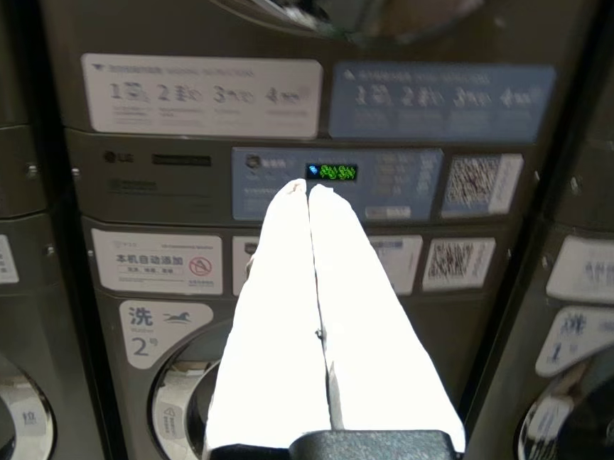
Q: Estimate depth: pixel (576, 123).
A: Depth: 67.9cm.
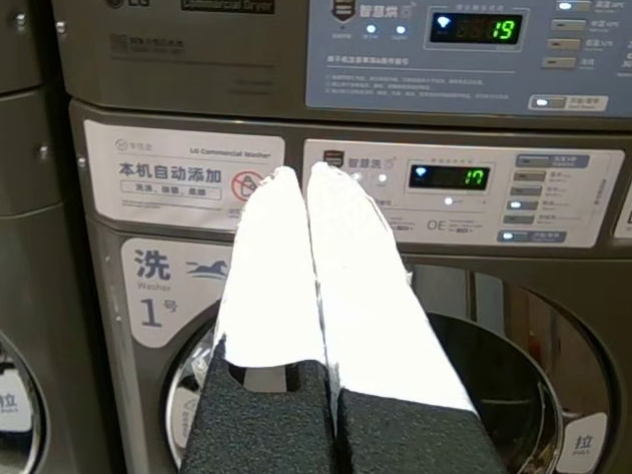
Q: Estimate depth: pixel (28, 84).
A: Depth: 60.0cm.
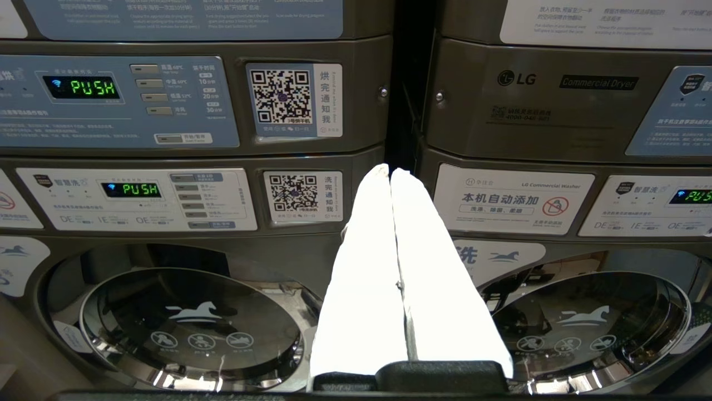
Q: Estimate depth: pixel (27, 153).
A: Depth: 43.2cm.
